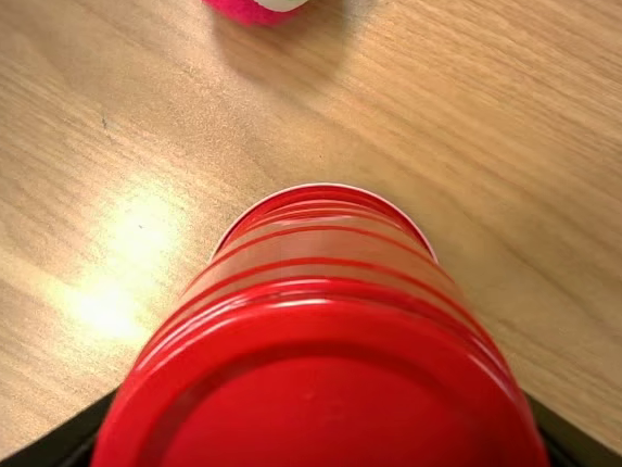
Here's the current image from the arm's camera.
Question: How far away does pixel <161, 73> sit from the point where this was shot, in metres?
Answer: Depth: 0.187m.

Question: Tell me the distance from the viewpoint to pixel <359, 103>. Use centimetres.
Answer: Pixel <359, 103> sits about 18.4cm away.

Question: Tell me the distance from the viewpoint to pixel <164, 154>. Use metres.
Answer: It's about 0.186m away.

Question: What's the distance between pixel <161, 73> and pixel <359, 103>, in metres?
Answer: roughly 0.089m

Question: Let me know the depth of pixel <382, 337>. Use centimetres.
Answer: The depth is 6.2cm.

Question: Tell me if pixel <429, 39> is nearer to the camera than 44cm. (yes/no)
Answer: yes

